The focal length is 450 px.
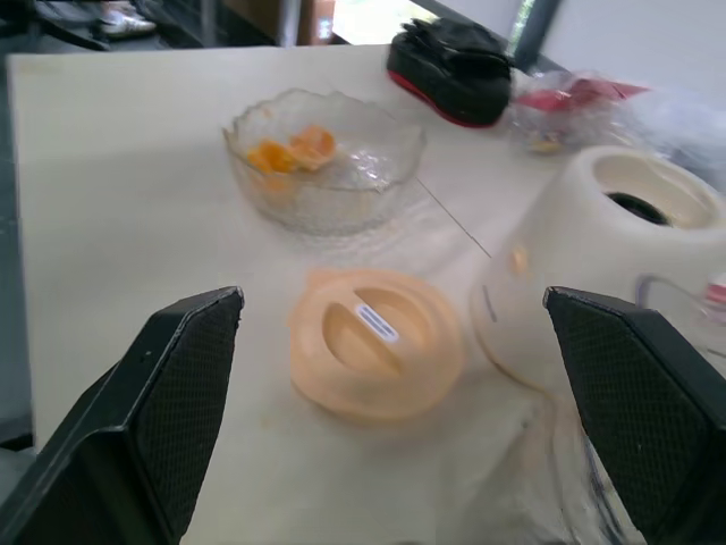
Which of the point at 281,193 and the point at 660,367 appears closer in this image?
the point at 660,367

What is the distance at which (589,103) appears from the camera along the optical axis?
1.861 feet

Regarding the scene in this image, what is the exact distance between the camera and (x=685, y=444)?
61 mm

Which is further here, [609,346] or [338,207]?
[338,207]

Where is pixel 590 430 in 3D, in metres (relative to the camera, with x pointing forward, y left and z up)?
(0.085, -0.044, -0.029)

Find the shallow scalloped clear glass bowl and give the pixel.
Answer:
[323, 159]

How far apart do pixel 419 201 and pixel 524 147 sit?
0.722 feet

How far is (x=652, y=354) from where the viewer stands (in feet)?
0.224

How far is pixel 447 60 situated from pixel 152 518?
0.615 meters

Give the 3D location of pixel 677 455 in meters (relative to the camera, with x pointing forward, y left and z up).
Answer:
(0.062, -0.045, -0.025)

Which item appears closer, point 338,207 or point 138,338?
point 138,338

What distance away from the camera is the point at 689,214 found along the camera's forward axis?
28.3 cm

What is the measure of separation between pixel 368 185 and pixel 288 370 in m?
0.234

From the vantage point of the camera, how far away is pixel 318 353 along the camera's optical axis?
1.032 ft

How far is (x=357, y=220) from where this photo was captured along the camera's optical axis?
41.8 cm

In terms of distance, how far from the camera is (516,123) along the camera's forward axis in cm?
60.9

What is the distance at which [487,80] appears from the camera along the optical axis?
0.597 metres

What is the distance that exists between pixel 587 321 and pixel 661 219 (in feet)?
0.858
